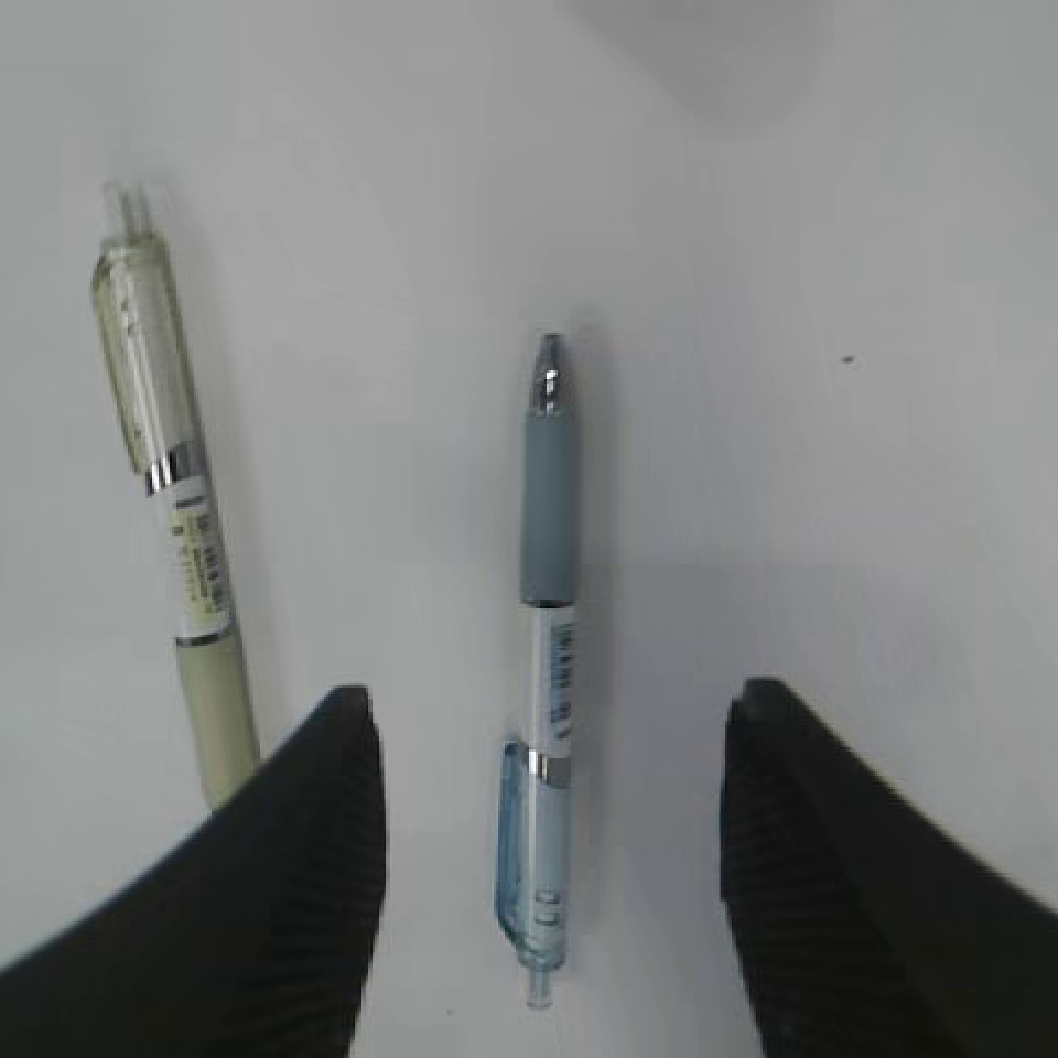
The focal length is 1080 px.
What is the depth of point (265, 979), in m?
0.070
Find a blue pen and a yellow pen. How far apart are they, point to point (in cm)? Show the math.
Blue pen: pixel (547, 664), depth ≈ 22.6 cm
Yellow pen: pixel (175, 554), depth ≈ 22.7 cm
Offset in the image plane ≈ 8.1 cm
Depth offset = 22.7 − 22.6 = 0.1 cm
Distance = √(offset in the image plane² + depth offset²) = √(8.1² + 0.1²) = 8.1 cm
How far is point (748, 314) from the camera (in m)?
0.219
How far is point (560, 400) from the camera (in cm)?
21.9
